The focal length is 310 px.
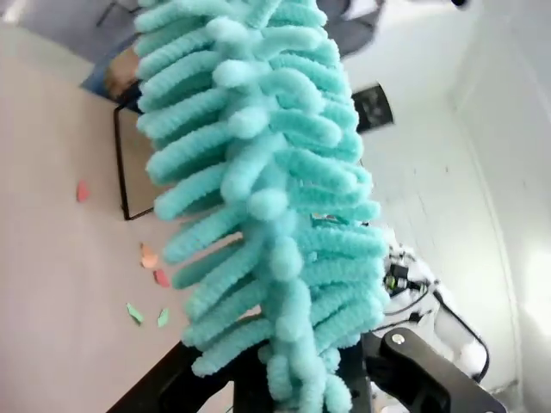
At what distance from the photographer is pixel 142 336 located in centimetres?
40.2

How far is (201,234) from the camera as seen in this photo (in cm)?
8.1

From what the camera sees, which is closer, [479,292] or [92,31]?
[92,31]

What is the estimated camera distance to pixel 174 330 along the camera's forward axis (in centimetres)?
47.0

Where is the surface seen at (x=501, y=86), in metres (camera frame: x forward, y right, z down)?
(2.189, 2.096, -1.158)

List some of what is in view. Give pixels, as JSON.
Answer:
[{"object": "fluffy teal duster", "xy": [267, 189]}]

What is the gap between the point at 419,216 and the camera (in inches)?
137.60

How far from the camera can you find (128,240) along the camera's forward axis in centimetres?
44.6

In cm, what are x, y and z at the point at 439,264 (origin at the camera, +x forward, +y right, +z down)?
(334.7, 195.9, 63.8)

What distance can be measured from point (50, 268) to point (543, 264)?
3465mm

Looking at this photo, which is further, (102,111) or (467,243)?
(467,243)

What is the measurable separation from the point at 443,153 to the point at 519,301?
6.809ft

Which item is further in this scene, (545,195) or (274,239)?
(545,195)

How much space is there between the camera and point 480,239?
319.3cm

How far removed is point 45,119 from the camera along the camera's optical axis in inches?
13.27

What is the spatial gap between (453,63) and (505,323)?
124.23 inches

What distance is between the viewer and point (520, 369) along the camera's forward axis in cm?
275.9

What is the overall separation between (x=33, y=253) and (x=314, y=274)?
0.350 metres
